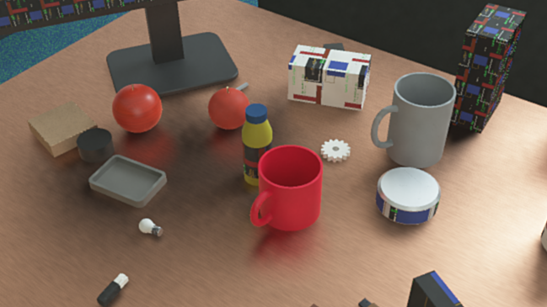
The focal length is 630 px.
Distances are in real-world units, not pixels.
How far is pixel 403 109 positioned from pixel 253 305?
13.63 inches

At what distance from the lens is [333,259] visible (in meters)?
0.814

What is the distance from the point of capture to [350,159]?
3.145ft

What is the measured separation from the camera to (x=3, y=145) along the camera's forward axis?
3.251 feet

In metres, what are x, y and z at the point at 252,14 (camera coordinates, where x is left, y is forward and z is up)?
(0.043, 1.294, 0.286)

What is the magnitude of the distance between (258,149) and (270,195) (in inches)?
3.38

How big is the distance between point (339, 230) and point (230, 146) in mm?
235

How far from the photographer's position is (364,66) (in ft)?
3.345

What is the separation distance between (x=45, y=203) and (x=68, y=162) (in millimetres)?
89

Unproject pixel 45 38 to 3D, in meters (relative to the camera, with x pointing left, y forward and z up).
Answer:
(0.994, 2.703, 0.503)

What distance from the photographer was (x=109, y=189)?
89.5cm

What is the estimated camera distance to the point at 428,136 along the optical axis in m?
0.902

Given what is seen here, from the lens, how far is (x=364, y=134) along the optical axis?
1001 mm

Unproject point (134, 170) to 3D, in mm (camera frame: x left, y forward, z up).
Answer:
(210, 940, -25)

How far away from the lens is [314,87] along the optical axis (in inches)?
41.04

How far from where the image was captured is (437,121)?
886mm
